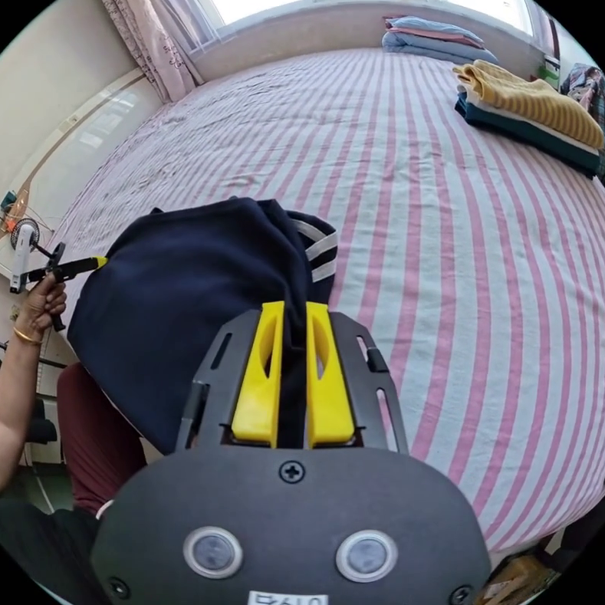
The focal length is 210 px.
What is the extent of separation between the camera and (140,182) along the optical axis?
0.60 m

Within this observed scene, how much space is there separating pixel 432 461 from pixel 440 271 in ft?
0.61

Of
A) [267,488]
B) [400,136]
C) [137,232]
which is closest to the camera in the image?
[267,488]

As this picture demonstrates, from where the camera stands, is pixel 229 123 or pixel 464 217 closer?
pixel 464 217

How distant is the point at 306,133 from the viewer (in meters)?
0.38

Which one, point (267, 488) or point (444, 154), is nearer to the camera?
point (267, 488)

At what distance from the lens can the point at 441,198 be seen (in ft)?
0.77

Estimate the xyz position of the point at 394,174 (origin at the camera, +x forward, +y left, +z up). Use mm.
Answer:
(274, -139, 191)

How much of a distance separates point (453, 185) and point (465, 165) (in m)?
0.07

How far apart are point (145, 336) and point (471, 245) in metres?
0.45

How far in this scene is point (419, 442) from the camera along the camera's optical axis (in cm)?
14.6

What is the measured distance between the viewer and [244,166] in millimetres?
384

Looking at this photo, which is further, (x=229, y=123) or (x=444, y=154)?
(x=229, y=123)

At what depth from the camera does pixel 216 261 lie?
0.908ft

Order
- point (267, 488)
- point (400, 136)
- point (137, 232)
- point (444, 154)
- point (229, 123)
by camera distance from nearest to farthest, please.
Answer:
1. point (267, 488)
2. point (444, 154)
3. point (400, 136)
4. point (137, 232)
5. point (229, 123)

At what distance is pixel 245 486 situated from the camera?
1.55 inches

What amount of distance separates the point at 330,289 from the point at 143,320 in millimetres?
280

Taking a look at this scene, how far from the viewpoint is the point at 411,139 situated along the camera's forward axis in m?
0.30

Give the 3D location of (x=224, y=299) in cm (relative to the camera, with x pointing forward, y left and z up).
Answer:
(24.6, 9.3, 0.4)

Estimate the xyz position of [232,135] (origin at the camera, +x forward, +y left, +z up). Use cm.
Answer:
(48.5, 19.4, 47.8)

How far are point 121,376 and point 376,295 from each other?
1.209 feet

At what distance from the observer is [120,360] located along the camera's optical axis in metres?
0.26
